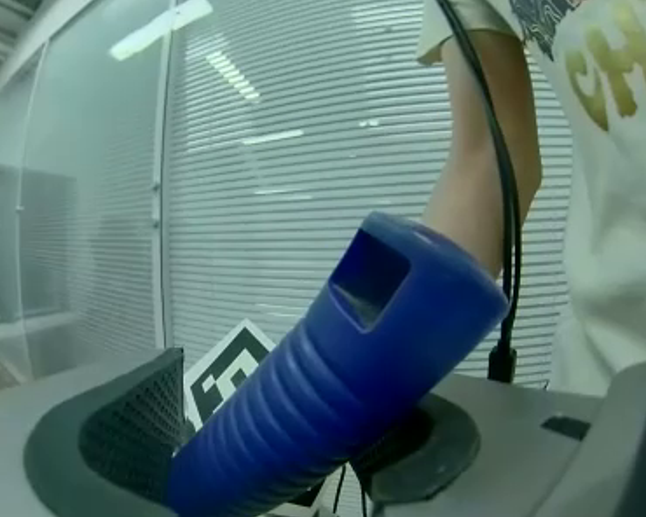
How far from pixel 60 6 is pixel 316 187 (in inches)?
89.68

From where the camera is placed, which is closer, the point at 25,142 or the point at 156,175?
the point at 156,175

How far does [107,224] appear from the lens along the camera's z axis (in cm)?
71.8

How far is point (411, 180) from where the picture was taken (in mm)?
567

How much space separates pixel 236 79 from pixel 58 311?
1.267m

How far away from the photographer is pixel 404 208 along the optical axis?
22.63 inches

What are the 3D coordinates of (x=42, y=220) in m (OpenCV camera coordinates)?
(-1.332, -0.138, 0.809)

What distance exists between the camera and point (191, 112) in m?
0.632

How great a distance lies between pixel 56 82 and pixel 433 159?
1.786 m

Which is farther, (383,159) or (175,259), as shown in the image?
(175,259)

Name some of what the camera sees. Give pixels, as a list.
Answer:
- ribbed blue grip (334, 376)

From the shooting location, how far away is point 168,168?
0.658 metres

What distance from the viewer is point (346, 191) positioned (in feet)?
1.938

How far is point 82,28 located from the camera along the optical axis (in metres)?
0.690

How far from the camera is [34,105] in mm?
793

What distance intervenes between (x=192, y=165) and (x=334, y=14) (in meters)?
0.583

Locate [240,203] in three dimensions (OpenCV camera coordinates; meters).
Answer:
(-0.208, -0.139, 0.634)

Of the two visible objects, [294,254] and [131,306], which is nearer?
[294,254]
